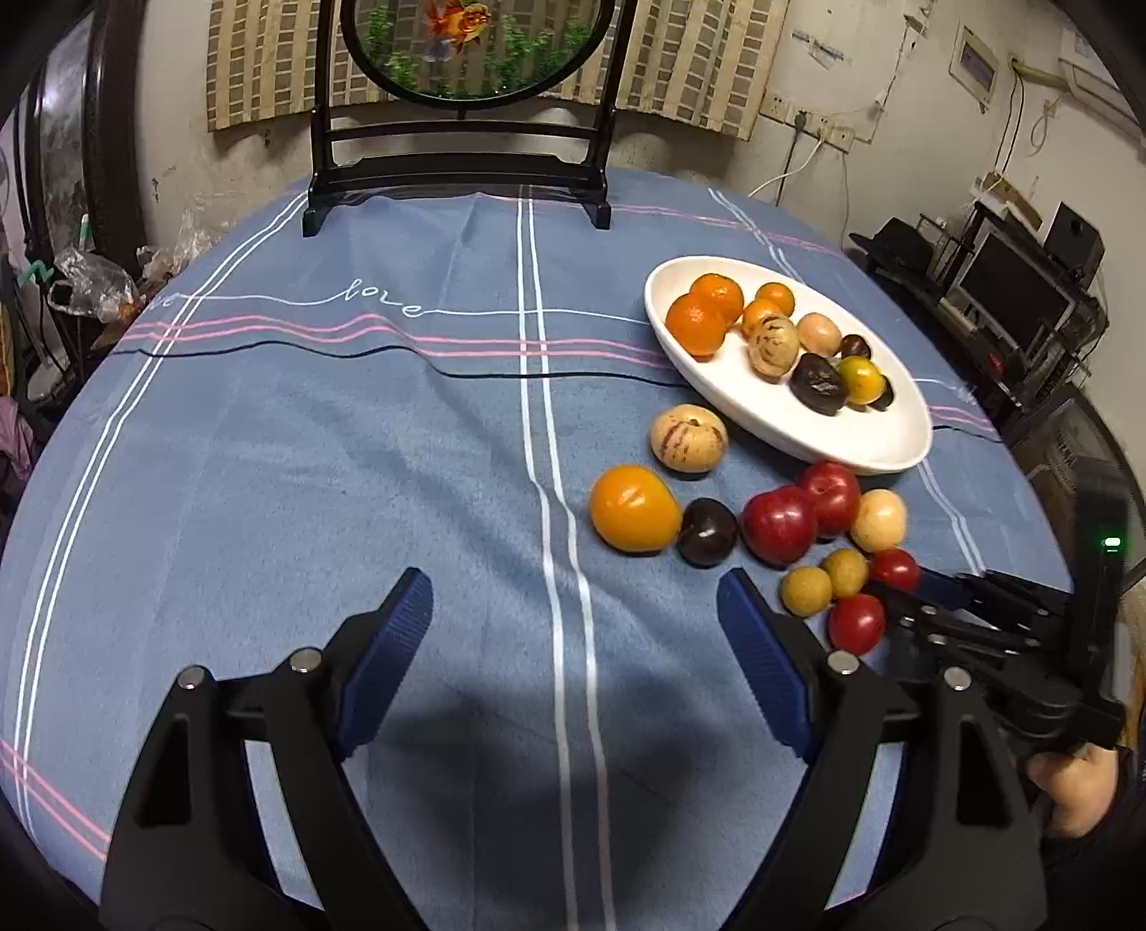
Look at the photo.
(1) Tell me if the orange-yellow fruit at 634,512 would slide into a 7 cm opening without touching the sides.
Solution: Yep
(2) the depth at the orange-yellow fruit at 634,512, in cm? A rough figure will do.
Solution: Depth: 18 cm.
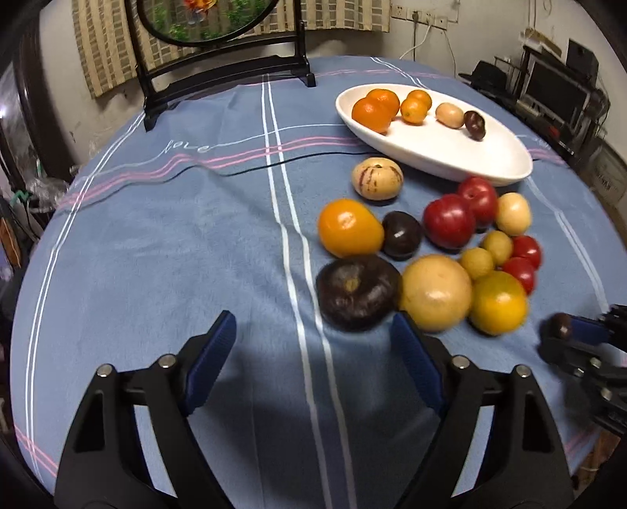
(3) Tell me if the dark fruit at 357,290 would slide into a 10 cm opening without touching the sides.
Solution: Yep
(4) the depth at the white plate at 441,150, in cm? A rough figure will do.
Solution: Depth: 23 cm.
